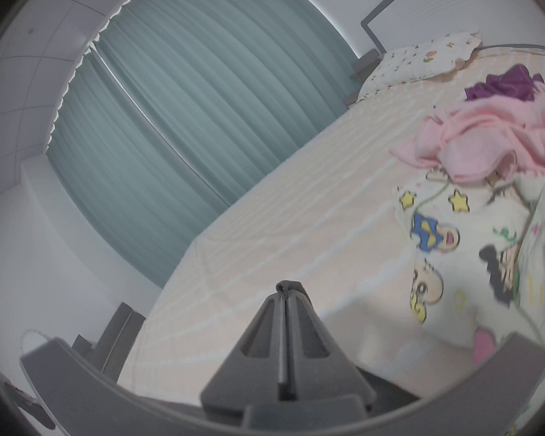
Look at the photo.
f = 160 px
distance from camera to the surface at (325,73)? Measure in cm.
101.4 centimetres
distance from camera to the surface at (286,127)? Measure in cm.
118.6 centimetres
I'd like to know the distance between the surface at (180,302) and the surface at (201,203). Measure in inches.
43.8 inches
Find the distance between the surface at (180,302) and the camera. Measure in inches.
18.5 inches
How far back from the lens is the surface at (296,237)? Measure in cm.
30.2 centimetres
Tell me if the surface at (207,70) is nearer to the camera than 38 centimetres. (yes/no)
no
